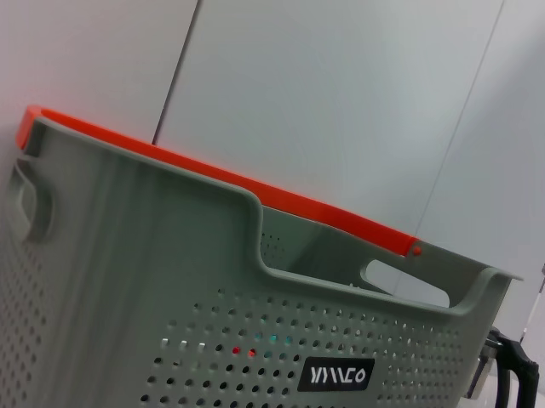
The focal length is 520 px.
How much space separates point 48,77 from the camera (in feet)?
1.418

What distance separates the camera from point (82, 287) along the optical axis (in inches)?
9.95

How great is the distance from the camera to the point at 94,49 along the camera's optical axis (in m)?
0.447

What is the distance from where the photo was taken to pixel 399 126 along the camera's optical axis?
0.669 m

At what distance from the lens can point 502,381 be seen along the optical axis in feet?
1.865

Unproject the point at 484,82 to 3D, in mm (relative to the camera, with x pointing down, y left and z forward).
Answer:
(-178, -309, 742)

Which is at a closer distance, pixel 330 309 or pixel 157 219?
pixel 157 219

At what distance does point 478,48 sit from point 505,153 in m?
0.180

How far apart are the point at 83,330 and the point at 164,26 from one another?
316 mm

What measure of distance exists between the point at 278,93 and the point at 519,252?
569 mm

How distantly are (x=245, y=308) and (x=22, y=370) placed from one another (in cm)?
12.7

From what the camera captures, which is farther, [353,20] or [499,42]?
[499,42]

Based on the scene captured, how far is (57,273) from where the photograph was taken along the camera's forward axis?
26.7cm

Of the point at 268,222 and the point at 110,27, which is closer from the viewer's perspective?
the point at 110,27

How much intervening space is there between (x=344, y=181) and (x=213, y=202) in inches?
15.96

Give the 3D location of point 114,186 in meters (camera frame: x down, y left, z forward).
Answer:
(-0.010, 0.071, 0.242)

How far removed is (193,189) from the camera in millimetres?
245

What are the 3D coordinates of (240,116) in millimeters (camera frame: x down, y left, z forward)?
(-94, 27, 539)

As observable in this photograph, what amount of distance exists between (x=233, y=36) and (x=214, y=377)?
351 mm

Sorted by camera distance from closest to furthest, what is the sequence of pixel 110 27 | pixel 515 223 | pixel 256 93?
pixel 110 27 < pixel 256 93 < pixel 515 223

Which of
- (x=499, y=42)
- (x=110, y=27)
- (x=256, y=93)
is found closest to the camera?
(x=110, y=27)

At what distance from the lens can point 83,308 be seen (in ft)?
0.826

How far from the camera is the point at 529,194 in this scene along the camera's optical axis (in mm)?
865
